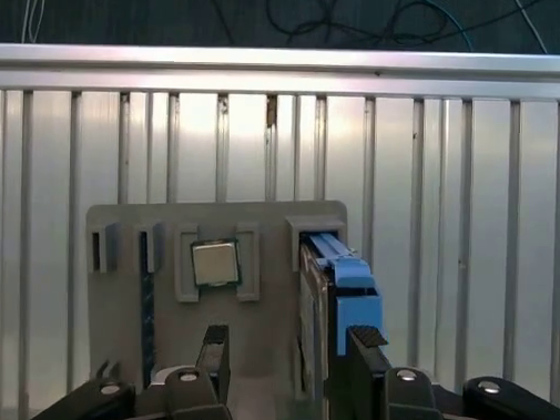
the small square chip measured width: 1.3 in
